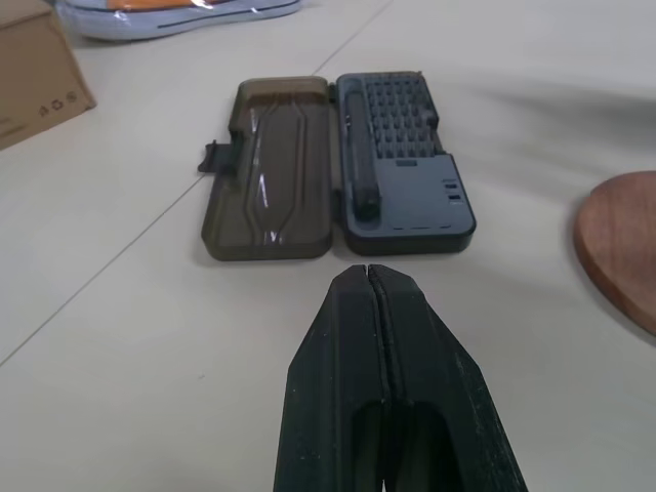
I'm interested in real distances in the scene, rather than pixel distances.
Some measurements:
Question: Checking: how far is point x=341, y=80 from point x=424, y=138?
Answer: approx. 105 millimeters

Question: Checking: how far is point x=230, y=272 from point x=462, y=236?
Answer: approx. 140 millimeters

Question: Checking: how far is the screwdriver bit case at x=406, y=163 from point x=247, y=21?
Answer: approx. 357 millimeters

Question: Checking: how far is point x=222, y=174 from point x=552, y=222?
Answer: approx. 224 millimeters

